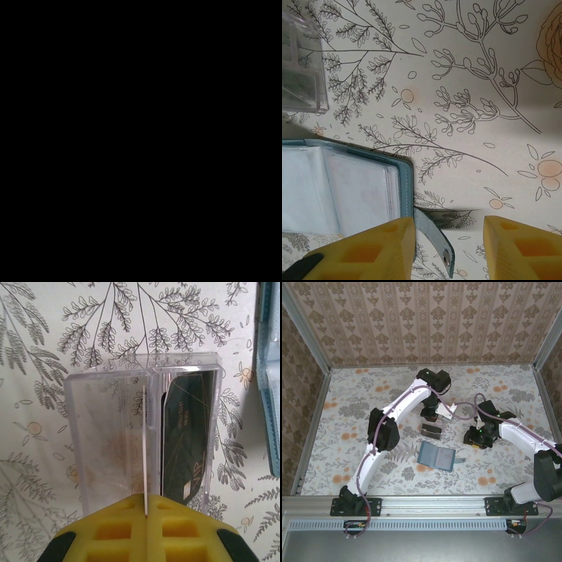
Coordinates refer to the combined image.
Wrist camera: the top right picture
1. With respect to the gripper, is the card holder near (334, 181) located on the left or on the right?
Left.
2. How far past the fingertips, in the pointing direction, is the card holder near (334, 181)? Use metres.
About 0.090 metres.
